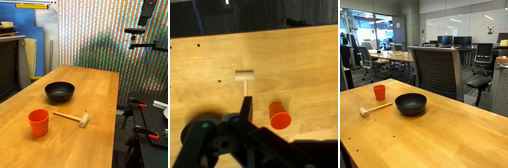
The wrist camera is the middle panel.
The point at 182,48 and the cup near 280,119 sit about 398 mm from each other.
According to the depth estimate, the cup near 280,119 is 615 mm from the camera.
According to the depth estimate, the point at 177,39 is 519 mm from the camera.
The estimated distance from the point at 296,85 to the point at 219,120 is 310 mm.
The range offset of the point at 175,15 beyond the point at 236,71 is 651 mm.
